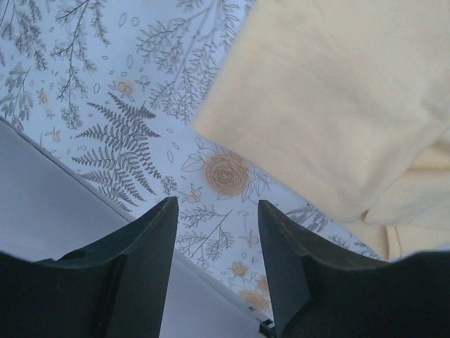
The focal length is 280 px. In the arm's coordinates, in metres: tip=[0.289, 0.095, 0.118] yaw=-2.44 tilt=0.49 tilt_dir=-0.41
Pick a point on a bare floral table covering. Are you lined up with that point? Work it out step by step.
Bare floral table covering: at (107, 80)
Going straight down, the gripper lands at: (245, 144)
Gap right in the image ≈ -0.129 m
Gap up in the image ≈ 0.049 m
Image right, in the arm's axes = (cos(yaw), sin(yaw)) = (cos(-2.44), sin(-2.44)) = (-0.764, -0.645)
Image up, in the arm's axes = (-sin(yaw), cos(yaw)) = (0.645, -0.764)
Move = gap right · image right + gap up · image up = -0.129 · (-0.764, -0.645) + 0.049 · (0.645, -0.764) = (0.130, 0.046) m
New position = tip + move = (0.289, 0.095) + (0.130, 0.046) = (0.419, 0.141) m
Length of the move = √(0.130² + 0.046²) = 0.138 m
Lined up (within 0.02 m)? 0.138 ≥ 0.02, so no
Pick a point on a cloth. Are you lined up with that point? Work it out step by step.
Cloth: at (328, 94)
Going straight down, the gripper lands at: (245, 144)
Gap right in the image ≈ 0.060 m
Gap up in the image ≈ 0.045 m
Image right, in the arm's axes = (cos(yaw), sin(yaw)) = (cos(-2.44), sin(-2.44)) = (-0.764, -0.645)
Image up, in the arm's axes = (-sin(yaw), cos(yaw)) = (0.645, -0.764)
Move = gap right · image right + gap up · image up = 0.060 · (-0.764, -0.645) + 0.045 · (0.645, -0.764) = (-0.017, -0.073) m
New position = tip + move = (0.289, 0.095) + (-0.017, -0.073) = (0.272, 0.022) m
Length of the move = √((-0.017)² + (-0.073)²) = 0.075 m
Lined up (within 0.02 m)? 0.075 ≥ 0.02, so no
